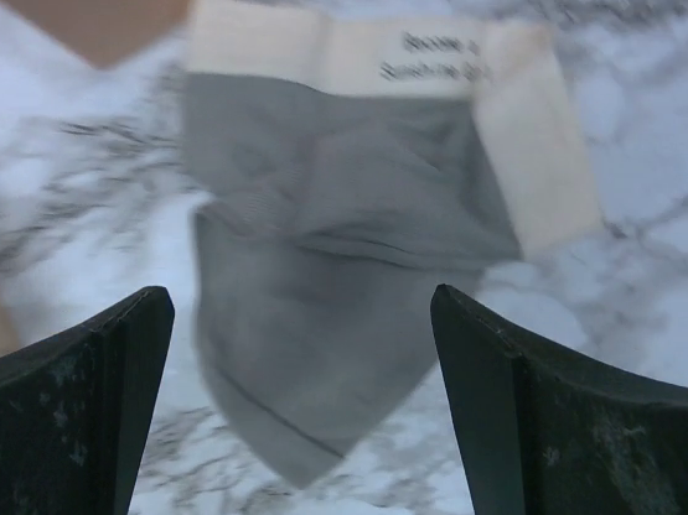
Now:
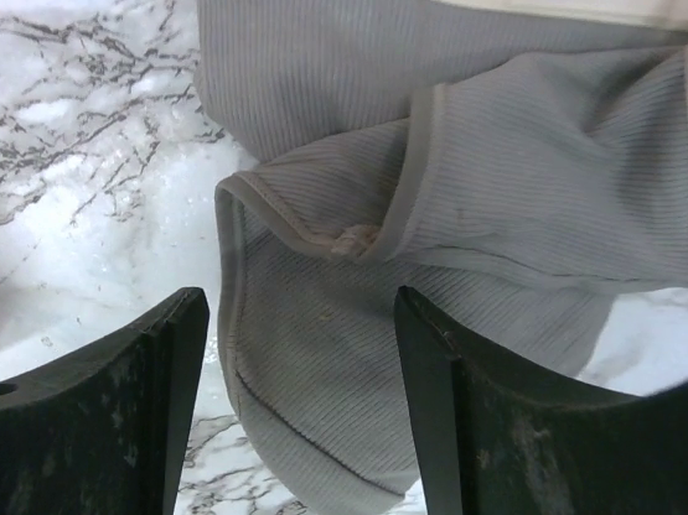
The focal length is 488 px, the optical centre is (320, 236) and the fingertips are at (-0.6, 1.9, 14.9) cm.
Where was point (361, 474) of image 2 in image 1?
[304, 433]
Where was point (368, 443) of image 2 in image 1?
[308, 405]
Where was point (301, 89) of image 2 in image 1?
[246, 149]
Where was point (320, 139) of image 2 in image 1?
[257, 177]
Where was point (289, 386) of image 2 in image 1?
[251, 361]
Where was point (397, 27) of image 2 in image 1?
[304, 109]
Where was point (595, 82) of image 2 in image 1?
[430, 131]
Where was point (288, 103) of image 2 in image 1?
[237, 158]
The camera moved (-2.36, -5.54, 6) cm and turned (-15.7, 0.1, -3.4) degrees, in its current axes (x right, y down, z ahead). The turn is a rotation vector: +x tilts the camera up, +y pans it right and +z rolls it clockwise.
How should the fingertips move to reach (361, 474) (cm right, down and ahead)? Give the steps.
Match in image 1: (304, 433)
Lens distortion: small
Corrected for the turn = (304, 433) rotated by (15.7, -0.1, 3.4) degrees = (297, 289)
Parallax in y = 289 − 474 = -185 px
Pixels from centre = 289 − 236 = 53 px
Depth = (focal length × move down − pixels from centre × move ahead) ÷ parallax = (488 × (-5.54) − 53 × 6) ÷ (-185) = (-2703.52 − 318) ÷ (-185) = -3021.52 ÷ (-185) = 16.3 cm
Right of the camera ≈ 1.4 cm
Down from the camera ≈ 8.1 cm
From the fingertips = (right, down, depth) − fingertips = (1.4, 8.1, 16.3) − (-0.6, 1.9, 14.9) = (2.0, 6.2, 1.4) cm
Would closing now pinch that exact spot? no
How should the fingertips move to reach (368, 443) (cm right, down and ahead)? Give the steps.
Match in image 1: (308, 405)
Lens distortion: small
Corrected for the turn = (308, 405) rotated by (15.7, -0.1, 3.4) degrees = (302, 264)
Parallax in y = 264 − 443 = -179 px
Pixels from centre = 264 − 236 = 28 px
Depth = (focal length × move down − pixels from centre × move ahead) ÷ parallax = (488 × (-5.54) − 28 × 6) ÷ (-179) = (-2703.52 − 168) ÷ (-179) = -2871.52 ÷ (-179) = 16.0 cm
Right of the camera = (x − centre x) × depth ÷ focal length = (368 − 320) × 16.0 ÷ 488 = 1.6 cm
Down from the camera = (y − centre y) × depth ÷ focal length = (443 − 236) × 16.0 ÷ 488 = 6.8 cm
From the fingertips = (right, down, depth) − fingertips = (1.6, 6.8, 16.0) − (-0.6, 1.9, 14.9) = (2.2, 4.9, 1.1) cm
Would closing now pinch that exact spot? no
